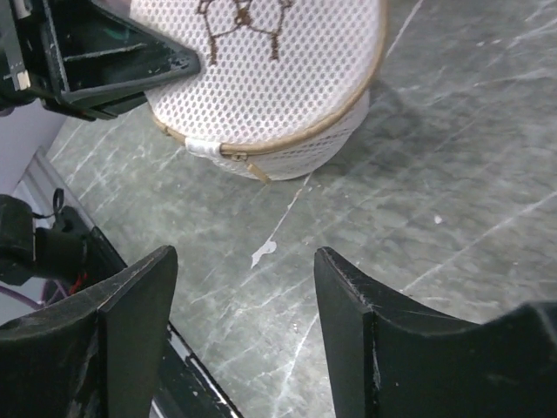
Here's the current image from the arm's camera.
Q: Work out how far the surface at (72,124) is from the surface at (5,34). In cm, please.
A: 47.1
Q: Depth check: which is nearer the camera, the surface at (72,124) or the surface at (237,246)?
A: surface at (237,246)
Q: Please tell me whether the surface at (204,23) or the surface at (505,151) is farther from the camera.
A: surface at (505,151)
